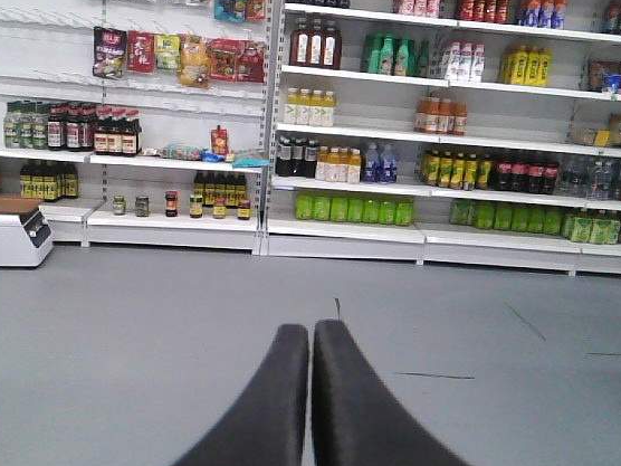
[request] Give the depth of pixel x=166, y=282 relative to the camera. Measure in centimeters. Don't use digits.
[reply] two hundred forty-nine centimetres
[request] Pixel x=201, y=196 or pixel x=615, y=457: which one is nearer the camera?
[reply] pixel x=615, y=457
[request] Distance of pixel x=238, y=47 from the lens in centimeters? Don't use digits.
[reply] two hundred eighty-four centimetres
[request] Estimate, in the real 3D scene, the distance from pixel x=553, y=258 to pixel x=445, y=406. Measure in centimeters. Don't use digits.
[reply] one hundred seventy centimetres
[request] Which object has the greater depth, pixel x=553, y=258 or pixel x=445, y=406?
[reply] pixel x=553, y=258
